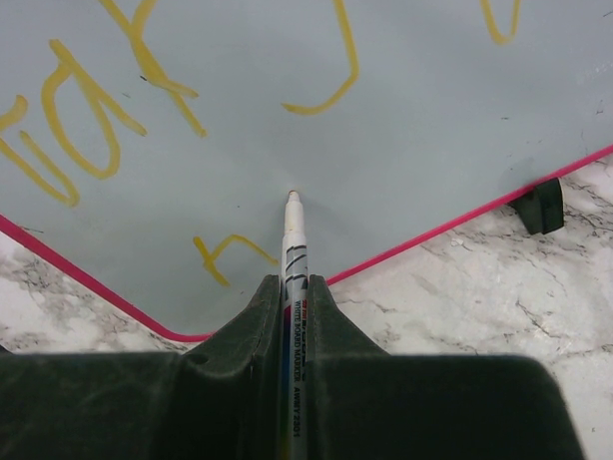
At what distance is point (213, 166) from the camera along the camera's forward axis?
164 millimetres

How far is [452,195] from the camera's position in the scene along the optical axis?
0.691 feet

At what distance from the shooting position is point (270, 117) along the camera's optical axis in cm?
15.5

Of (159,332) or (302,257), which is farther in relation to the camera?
(159,332)

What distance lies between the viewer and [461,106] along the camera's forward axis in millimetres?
173

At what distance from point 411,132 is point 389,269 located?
0.332 ft

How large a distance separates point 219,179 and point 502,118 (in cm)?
13.5

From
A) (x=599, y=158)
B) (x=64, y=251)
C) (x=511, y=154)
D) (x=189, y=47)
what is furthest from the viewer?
(x=599, y=158)

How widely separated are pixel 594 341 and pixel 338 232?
15.9cm

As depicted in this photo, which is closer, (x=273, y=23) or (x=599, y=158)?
(x=273, y=23)

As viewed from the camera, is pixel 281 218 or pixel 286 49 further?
pixel 281 218

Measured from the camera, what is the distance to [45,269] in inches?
11.88

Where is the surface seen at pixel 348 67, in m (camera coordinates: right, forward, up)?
(0.016, 0.149, 0.062)

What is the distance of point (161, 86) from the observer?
137 millimetres

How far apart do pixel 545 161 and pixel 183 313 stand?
0.716ft

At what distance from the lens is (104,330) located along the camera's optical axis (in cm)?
28.0

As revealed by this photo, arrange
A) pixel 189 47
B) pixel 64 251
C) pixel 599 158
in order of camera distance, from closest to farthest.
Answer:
pixel 189 47
pixel 64 251
pixel 599 158

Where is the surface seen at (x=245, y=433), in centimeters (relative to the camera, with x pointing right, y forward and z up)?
(-1.0, 6.2, -3.3)

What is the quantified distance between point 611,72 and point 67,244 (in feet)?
0.854

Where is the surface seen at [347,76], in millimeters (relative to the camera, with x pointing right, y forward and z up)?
(16, 151, 59)

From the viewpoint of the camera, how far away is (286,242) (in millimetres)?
157

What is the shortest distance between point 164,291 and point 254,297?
104 millimetres

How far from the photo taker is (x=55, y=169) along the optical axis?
14.8 centimetres
